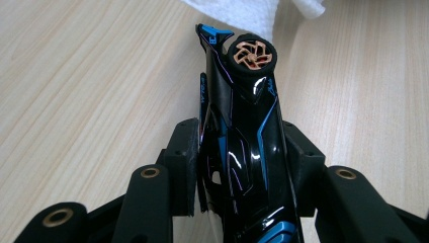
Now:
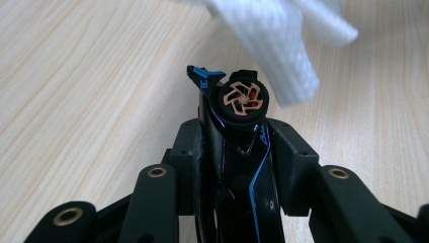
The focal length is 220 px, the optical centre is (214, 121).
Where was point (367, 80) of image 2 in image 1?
[397, 38]
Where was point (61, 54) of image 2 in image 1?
[90, 21]
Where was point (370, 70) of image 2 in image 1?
[400, 28]
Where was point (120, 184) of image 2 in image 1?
[155, 136]
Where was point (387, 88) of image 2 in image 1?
[418, 45]
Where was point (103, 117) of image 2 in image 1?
[134, 77]
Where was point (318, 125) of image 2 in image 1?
[346, 81]
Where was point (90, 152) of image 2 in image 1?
[124, 108]
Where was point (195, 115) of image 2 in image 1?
hidden
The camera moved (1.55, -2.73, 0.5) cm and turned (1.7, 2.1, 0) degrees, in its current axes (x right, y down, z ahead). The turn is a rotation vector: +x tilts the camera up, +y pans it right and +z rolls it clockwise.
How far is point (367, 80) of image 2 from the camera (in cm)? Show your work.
In image 1: (397, 38)
Lens distortion: small
Corrected for the turn = (397, 38) rotated by (-1.7, -2.1, 0) degrees = (382, 48)
Shift in y = 48 - 80 = -32 px
Pixels from centre = 48 - 121 = -73 px
Depth = (focal length * move down - pixels from centre * move ahead) / shift = (220 * (-2.73) - (-73) * 0.5) / (-32) = (-600.6 - (-36.5)) / (-32) = -564.1 / (-32) = 17.6 cm
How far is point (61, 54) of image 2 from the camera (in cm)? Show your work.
In image 1: (90, 21)
Lens distortion: small
Corrected for the turn = (90, 21) rotated by (-1.7, -2.1, 0) degrees = (81, 27)
Shift in y = 27 - 54 = -27 px
Pixels from centre = 27 - 121 = -94 px
Depth = (focal length * move down - pixels from centre * move ahead) / shift = (220 * (-2.73) - (-94) * 0.5) / (-27) = (-600.6 - (-47)) / (-27) = -553.6 / (-27) = 20.5 cm
